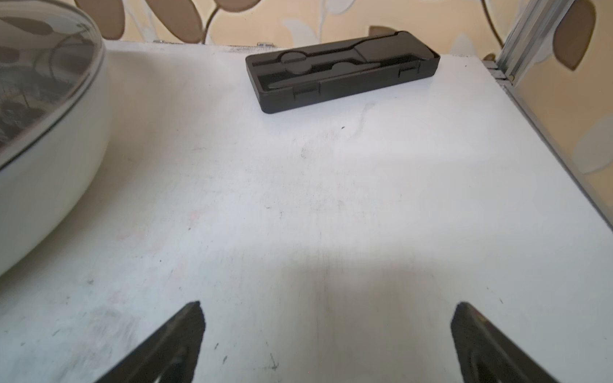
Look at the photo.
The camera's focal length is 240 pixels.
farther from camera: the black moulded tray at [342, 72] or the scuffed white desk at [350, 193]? The black moulded tray.
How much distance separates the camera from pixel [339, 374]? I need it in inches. 5.5 in.
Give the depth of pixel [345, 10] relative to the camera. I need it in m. 0.366 m.
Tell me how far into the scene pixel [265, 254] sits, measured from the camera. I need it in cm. 18.1 cm.
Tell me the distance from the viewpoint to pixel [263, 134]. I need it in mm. 256 mm.
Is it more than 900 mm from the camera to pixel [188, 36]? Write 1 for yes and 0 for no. 0
